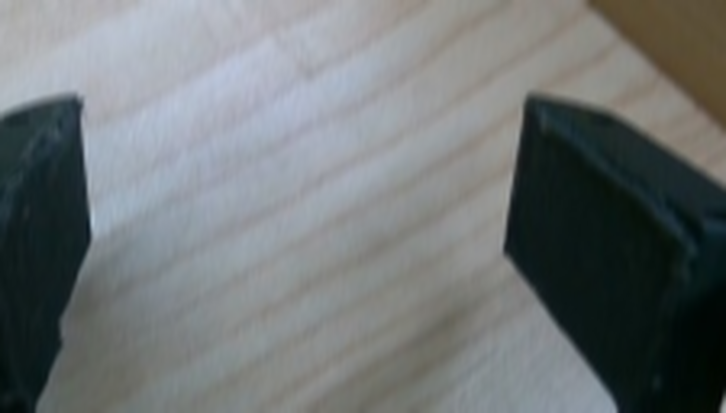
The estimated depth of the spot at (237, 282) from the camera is 10.8 centimetres.
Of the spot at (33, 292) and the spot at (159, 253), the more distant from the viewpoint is the spot at (159, 253).
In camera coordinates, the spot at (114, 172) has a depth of 11.1 centimetres.
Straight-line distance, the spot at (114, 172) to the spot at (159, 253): 1.6 centimetres.
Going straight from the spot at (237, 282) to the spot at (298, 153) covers 2.5 centimetres.
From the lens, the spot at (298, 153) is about 11.9 centimetres away.
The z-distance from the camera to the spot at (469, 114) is 13.0 centimetres.
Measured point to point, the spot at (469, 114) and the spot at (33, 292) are 8.4 centimetres apart.
